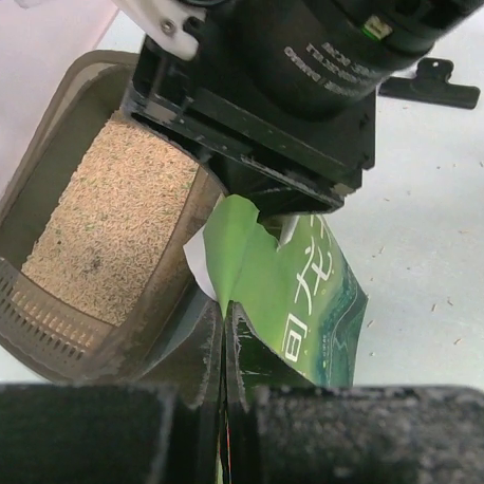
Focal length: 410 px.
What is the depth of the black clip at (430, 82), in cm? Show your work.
Physical size: about 4.7 cm
Edge pixels: (428, 102), (434, 59)
Apparent size = sqrt((434 - 428)^2 + (102 - 59)^2) = 43 px
Depth = focal length * physical size / apparent size = 410 * 4.7 / 43 = 44.8 cm
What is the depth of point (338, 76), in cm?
12.7
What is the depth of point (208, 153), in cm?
17.6
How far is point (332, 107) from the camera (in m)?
0.14
